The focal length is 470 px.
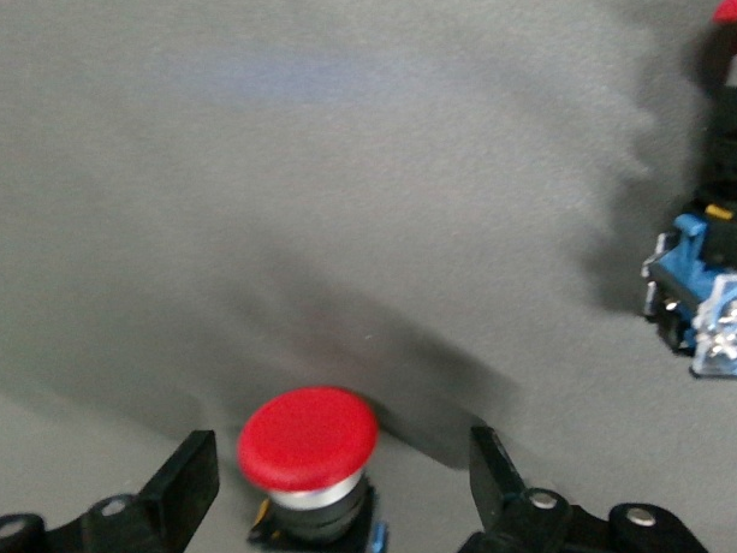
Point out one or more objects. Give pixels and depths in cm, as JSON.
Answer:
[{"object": "red button", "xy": [308, 438], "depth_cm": 12.7}]

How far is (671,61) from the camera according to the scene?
4.07 inches

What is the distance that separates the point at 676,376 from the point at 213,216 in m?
0.14

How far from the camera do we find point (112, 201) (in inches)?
5.19

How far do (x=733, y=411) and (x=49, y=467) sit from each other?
22.8cm

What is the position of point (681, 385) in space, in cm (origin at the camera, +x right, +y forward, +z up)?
(8.8, 12.9, -3.1)

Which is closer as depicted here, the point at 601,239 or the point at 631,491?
the point at 601,239

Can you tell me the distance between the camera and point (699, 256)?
9.8cm

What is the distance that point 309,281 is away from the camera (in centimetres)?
13.2

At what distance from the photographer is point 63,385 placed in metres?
0.16

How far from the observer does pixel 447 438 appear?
14.4cm

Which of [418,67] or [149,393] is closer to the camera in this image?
[418,67]

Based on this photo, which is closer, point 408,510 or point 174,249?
point 174,249

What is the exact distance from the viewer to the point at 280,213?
12.7 cm

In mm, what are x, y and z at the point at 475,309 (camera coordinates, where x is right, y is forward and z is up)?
(30, 129, -9)

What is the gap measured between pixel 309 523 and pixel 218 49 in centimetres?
12.6

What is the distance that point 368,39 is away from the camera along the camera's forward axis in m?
0.11

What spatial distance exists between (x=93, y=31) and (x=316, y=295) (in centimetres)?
8.7
